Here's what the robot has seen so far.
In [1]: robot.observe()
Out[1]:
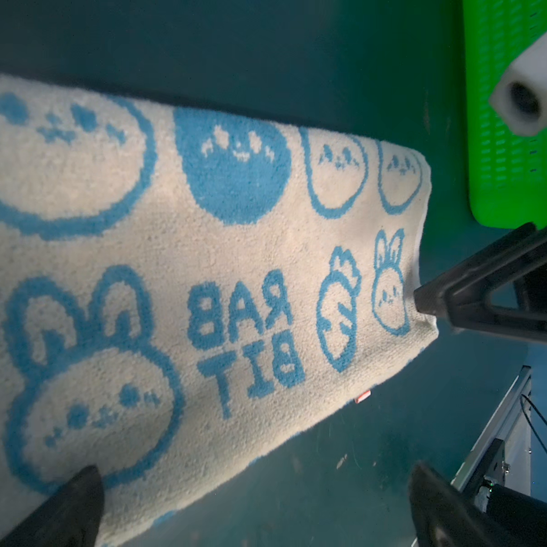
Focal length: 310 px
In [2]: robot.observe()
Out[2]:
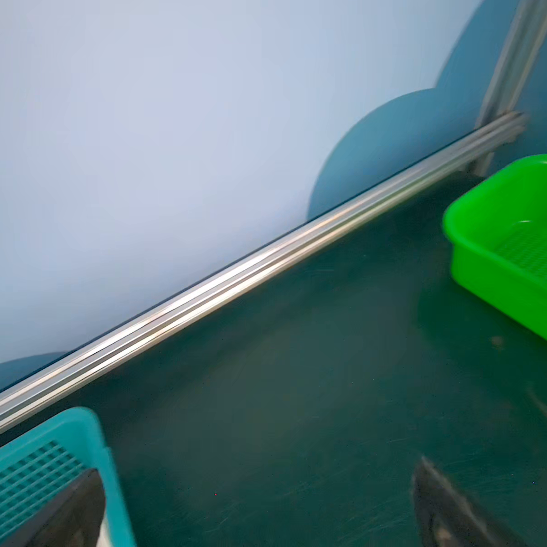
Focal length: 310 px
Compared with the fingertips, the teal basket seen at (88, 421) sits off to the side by 163 mm to the left.
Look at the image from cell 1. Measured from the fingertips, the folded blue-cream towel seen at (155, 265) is 66 mm away.
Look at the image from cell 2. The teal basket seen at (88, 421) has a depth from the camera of 302 mm.
